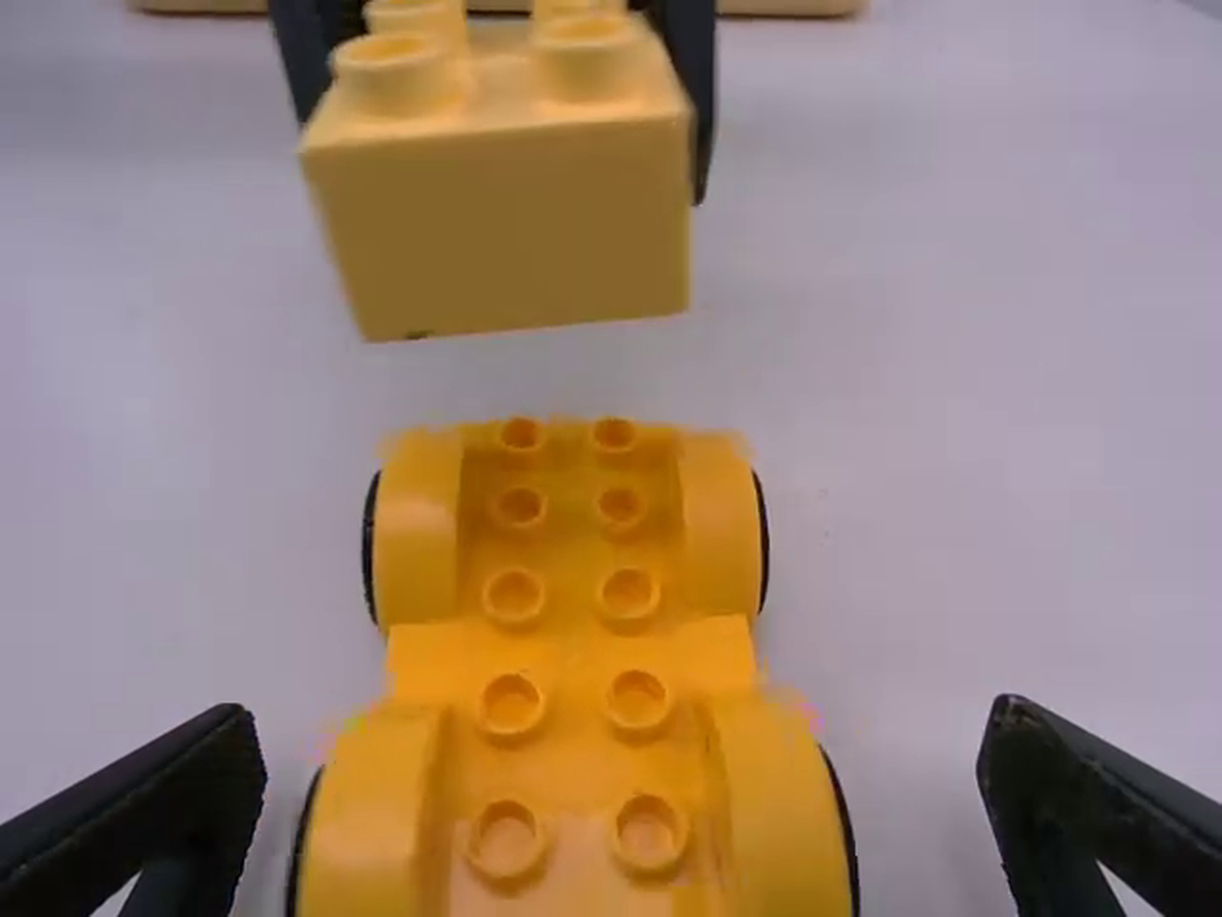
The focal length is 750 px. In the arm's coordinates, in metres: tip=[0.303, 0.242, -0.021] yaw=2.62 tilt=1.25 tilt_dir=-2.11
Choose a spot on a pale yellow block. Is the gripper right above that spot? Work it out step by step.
Pale yellow block: at (506, 222)
Where the gripper would land: (618, 741)
Error right in the picture ≈ -0.012 m
Error up in the picture ≈ 0.019 m
Picture right, in the arm's axes = (cos(yaw), sin(yaw)) = (cos(2.62), sin(2.62)) = (-0.867, 0.498)
Picture up, in the arm's axes = (-sin(yaw), cos(yaw)) = (-0.498, -0.867)
Move = error right × picture right + error up × picture up = -0.012 × (-0.867, 0.498) + 0.019 × (-0.498, -0.867) = (0.001, -0.022) m
Target = tip + move = (0.303, 0.242) + (0.001, -0.022) = (0.304, 0.220) m
Distance to move = √(0.001² + (-0.022)²) = 0.022 m
Lined up (within 0.02 m)? 0.022 ≥ 0.02, so no
